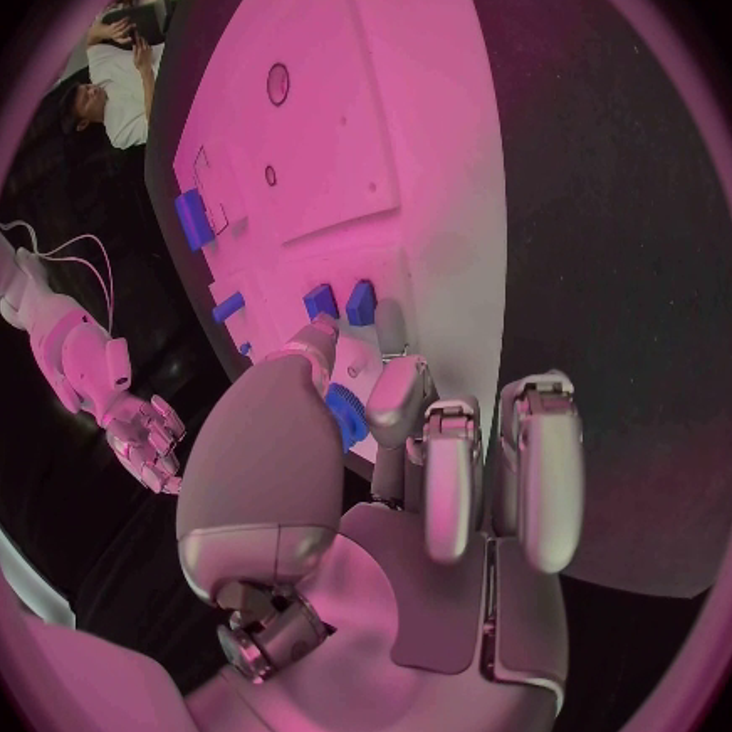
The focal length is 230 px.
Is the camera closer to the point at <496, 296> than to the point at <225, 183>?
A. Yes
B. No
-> A
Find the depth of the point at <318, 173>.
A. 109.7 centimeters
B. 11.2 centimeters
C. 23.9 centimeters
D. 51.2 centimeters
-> B
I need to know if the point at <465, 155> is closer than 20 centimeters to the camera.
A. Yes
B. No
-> A
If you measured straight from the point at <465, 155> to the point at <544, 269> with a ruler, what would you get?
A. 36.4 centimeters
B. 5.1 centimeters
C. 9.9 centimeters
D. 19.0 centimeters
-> B
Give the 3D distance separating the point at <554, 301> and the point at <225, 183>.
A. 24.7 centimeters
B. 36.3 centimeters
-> A
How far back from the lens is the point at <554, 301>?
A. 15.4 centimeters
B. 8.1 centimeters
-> B
